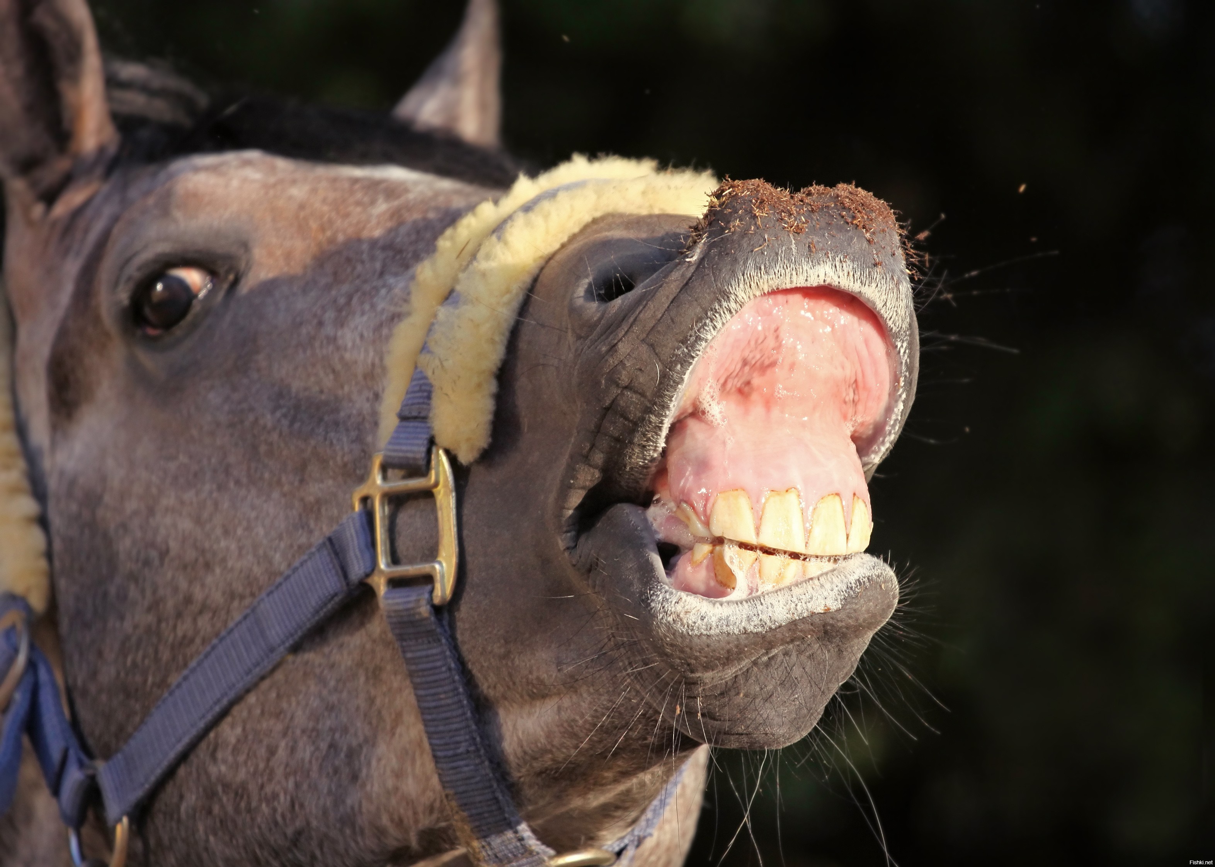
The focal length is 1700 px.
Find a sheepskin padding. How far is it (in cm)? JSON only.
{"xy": [502, 278], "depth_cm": 71.8}
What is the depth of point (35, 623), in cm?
90.6
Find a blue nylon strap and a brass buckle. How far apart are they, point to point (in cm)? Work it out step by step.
Blue nylon strap: pixel (236, 664), depth ≈ 79.7 cm
Brass buckle: pixel (445, 516), depth ≈ 72.5 cm
Difference in the image plane ≈ 12.7 cm
Depth difference = 79.7 − 72.5 = 7.2 cm
Distance = √(difference in the image plane² + depth difference²) = √(12.7² + 7.2²) = 14.6 cm
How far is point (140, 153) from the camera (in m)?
0.98
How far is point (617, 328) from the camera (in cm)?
64.8
